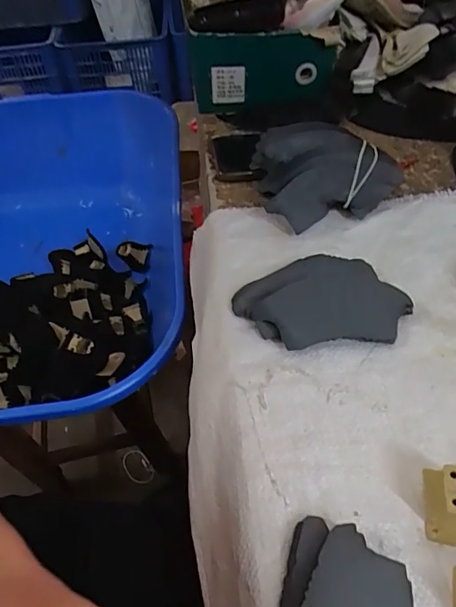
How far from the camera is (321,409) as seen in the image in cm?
33.6

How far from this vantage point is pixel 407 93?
0.606 m

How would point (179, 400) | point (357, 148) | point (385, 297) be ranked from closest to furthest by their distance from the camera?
point (385, 297)
point (357, 148)
point (179, 400)

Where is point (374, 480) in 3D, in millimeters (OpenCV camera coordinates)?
(97, 117, 308)

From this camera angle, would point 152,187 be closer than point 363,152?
No

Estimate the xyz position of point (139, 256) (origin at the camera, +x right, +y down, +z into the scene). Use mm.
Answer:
(-140, -75, 741)

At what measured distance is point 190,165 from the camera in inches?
45.10

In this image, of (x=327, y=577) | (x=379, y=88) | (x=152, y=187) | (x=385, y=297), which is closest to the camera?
(x=327, y=577)

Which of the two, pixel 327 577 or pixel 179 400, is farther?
pixel 179 400

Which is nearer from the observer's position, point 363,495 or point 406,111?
point 363,495

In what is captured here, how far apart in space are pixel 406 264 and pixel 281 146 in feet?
0.536

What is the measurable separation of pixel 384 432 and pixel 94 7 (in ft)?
6.086

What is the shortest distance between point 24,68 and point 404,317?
1.803m

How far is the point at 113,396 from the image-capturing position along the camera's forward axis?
18.19 inches

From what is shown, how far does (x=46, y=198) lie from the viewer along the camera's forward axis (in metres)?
0.884

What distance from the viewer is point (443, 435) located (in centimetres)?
32.6

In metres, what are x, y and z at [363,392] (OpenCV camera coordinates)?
(0.101, 0.066, 0.347)

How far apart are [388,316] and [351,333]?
0.034 m

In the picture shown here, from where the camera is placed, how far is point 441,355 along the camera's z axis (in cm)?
36.3

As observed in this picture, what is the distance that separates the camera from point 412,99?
605mm

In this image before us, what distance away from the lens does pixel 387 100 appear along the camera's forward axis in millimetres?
600

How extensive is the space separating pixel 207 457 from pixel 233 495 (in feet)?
0.133

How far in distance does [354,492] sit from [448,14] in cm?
67.4
